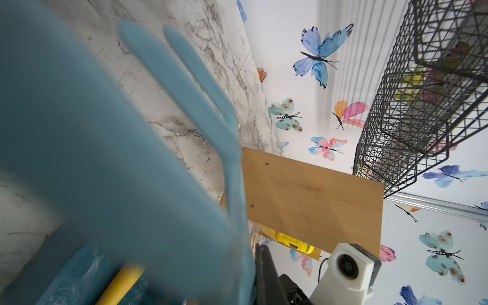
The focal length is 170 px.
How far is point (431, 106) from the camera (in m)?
0.333
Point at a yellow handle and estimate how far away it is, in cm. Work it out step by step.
Position in the image: (124, 276)
Edges: (112, 280), (127, 292)
Size in the image = sqrt((127 - 112)^2 + (292 - 280)^2) = 19 px
Actual size ≈ 1.9 cm
Distance from the camera = focal length * actual size / size in the image = 170 * 1.9 / 19 = 17.0 cm
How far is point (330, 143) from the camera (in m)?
0.598
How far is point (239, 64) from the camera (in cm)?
35.5
